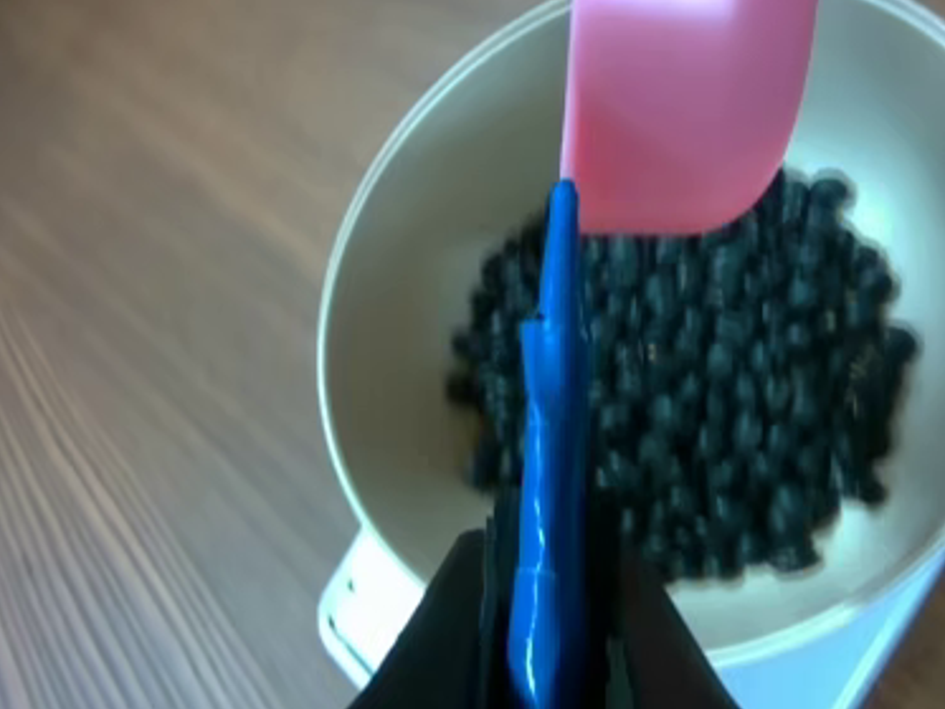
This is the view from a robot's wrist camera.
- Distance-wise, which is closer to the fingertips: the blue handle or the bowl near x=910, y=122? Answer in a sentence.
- The blue handle, it's closer.
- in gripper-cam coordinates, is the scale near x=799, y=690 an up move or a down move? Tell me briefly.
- Down.
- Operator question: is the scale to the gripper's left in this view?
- nope
